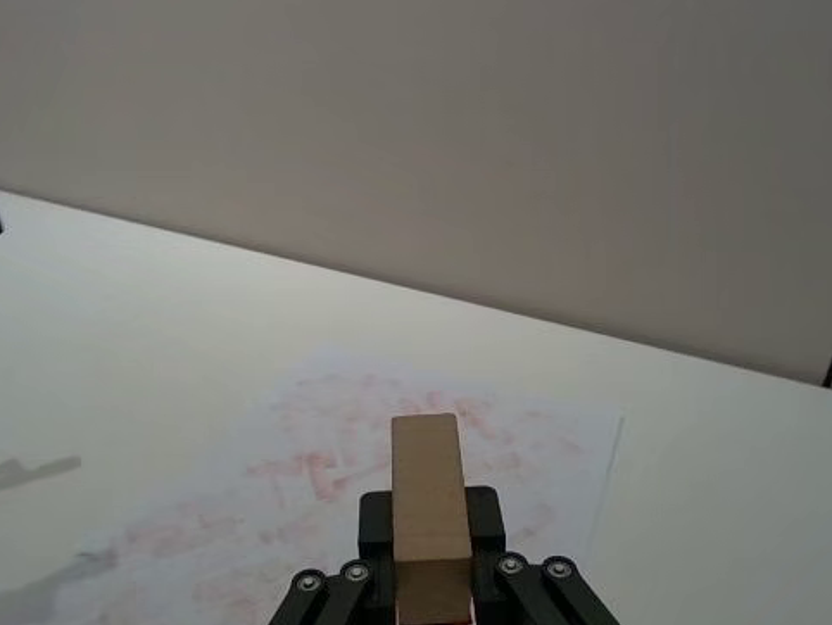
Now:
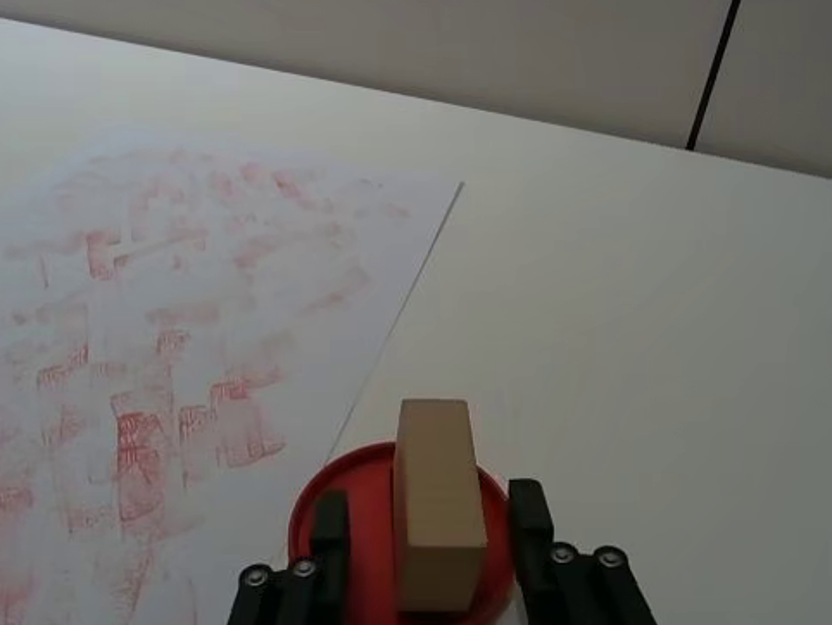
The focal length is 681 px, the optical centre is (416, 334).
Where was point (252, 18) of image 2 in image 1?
[420, 250]
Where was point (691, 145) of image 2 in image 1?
[828, 383]
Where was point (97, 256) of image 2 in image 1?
[319, 479]
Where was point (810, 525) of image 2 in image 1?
out of view
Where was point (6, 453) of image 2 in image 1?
out of view
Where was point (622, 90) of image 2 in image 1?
[758, 328]
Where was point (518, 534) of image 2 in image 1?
on the gripper
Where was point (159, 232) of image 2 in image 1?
[367, 457]
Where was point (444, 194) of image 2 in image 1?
[607, 428]
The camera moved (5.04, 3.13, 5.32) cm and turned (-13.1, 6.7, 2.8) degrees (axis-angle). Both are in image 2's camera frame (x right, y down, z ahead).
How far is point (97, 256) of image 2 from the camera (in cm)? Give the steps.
In image 1: (319, 479)
Lens distortion: small
Without the rotation = (319, 479) rotated by (13.1, -6.7, -2.8) degrees = (242, 329)
Parallax in x = 242 - 97 = 145 px
Pixels from centre = 242 - 416 = -174 px
Depth = (focal length * move right - pixels from centre * move ahead) / parallax = (681 * 5.04 - (-174) * 5.32) / 145 = (3432.24 - (-925.68)) / 145 = 4357.92 / 145 = 30.1 cm
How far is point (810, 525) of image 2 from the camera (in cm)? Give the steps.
In image 1: out of view, so can't triangulate
Depth by eye ≈ 20.5 cm
